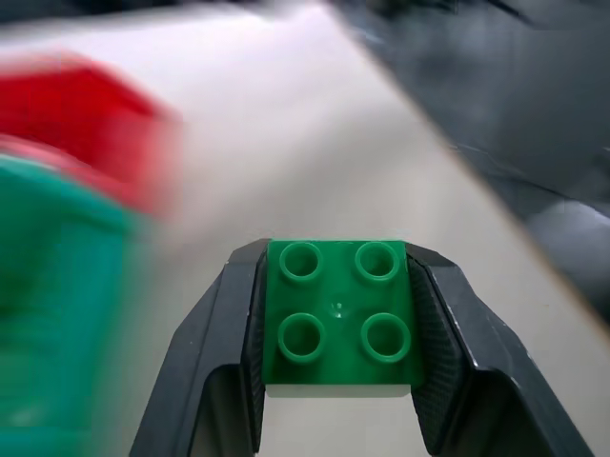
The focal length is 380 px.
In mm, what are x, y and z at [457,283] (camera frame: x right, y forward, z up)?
(30, 73, -10)

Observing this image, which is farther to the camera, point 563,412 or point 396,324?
point 396,324

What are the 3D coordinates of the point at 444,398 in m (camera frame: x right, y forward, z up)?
(0.024, 0.063, -0.029)

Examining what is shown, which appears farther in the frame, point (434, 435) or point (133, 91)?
point (133, 91)

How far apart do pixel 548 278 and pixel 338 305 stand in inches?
6.52

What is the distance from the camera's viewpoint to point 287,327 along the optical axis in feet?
0.253

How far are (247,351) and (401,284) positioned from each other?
3.8 cm

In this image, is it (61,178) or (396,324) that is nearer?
(396,324)

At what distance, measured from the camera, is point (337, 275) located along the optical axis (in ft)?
0.275

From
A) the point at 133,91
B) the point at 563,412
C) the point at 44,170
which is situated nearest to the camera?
the point at 563,412

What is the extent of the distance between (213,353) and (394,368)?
0.036m

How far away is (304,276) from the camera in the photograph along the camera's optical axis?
8.2 centimetres

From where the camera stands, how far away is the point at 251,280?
7.4 cm

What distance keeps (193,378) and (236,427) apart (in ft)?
0.046

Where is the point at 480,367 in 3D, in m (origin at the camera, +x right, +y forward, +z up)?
(0.027, 0.056, -0.021)

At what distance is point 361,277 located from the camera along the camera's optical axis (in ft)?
0.267

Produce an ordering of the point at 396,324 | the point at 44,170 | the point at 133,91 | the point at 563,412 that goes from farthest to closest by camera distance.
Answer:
the point at 133,91
the point at 44,170
the point at 396,324
the point at 563,412

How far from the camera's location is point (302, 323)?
0.077 m

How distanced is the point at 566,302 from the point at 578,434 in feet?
0.520

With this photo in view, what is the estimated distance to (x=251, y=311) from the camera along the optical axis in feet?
0.222

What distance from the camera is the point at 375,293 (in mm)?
81

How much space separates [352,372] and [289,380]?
0.012 meters

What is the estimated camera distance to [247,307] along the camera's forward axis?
67 millimetres
